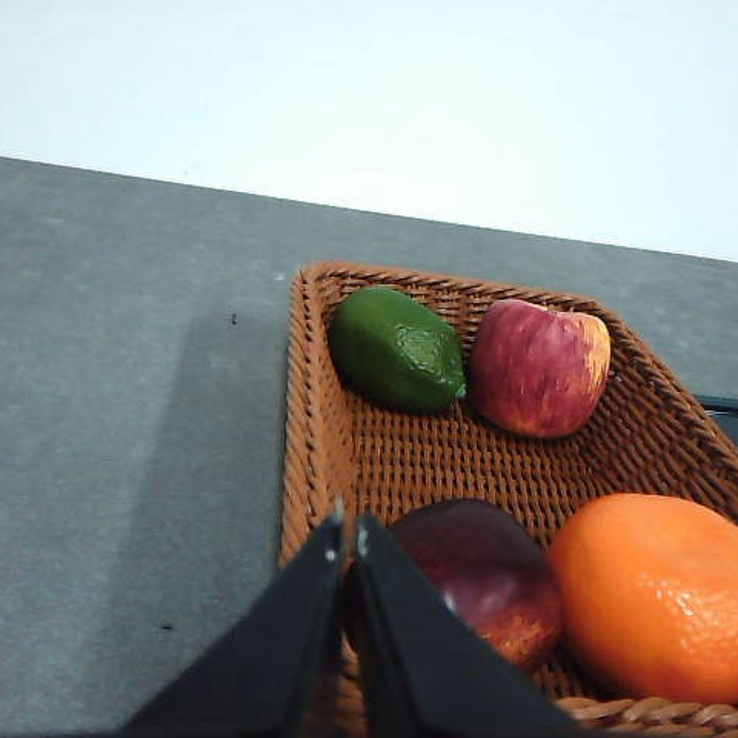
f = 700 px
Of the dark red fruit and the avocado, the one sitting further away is the avocado.
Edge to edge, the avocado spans 58 mm.
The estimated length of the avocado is 82 mm.
